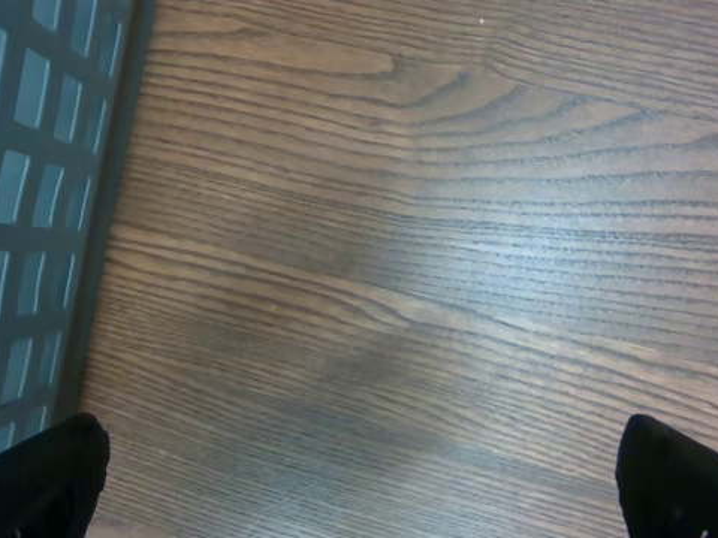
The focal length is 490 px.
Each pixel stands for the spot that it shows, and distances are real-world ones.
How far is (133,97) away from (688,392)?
33.5 cm

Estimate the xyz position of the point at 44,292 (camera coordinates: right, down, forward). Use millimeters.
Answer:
(-135, 10, 206)

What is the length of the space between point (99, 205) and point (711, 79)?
32.3 cm

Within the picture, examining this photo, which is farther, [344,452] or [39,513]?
[344,452]

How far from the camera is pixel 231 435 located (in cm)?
26.5

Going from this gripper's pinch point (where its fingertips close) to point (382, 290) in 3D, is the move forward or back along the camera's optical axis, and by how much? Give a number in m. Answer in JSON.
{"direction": "forward", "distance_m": 0.165}

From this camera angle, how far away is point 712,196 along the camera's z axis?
0.813ft

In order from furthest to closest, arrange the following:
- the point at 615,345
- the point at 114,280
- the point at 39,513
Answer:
the point at 114,280 > the point at 615,345 > the point at 39,513

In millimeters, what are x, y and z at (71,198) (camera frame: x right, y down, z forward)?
(-127, -31, 212)

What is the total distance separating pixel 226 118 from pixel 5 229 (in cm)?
13.0

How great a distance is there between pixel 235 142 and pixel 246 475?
0.184 m

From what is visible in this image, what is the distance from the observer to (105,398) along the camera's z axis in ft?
0.890

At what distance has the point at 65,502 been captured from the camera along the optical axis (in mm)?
84

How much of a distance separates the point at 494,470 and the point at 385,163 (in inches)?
6.77

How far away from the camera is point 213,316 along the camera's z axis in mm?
267

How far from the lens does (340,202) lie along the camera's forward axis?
0.863 feet

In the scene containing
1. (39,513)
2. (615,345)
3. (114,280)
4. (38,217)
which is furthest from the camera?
(114,280)

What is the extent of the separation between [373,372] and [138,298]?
0.138 m

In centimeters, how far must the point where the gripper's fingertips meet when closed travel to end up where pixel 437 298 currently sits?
16.9

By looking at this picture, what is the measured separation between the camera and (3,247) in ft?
0.575

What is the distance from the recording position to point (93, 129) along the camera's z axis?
219 millimetres

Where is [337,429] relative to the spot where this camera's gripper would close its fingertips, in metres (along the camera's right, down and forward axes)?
(-0.010, 0.052, 0.166)

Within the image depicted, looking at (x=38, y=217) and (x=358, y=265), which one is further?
(x=358, y=265)

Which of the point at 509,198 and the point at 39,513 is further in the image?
the point at 509,198

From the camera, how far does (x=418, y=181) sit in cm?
26.0

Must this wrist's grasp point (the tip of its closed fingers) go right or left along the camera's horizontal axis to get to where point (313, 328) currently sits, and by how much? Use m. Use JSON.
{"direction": "left", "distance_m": 0.023}

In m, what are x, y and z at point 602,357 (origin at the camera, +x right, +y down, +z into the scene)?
(0.126, 0.046, 0.251)
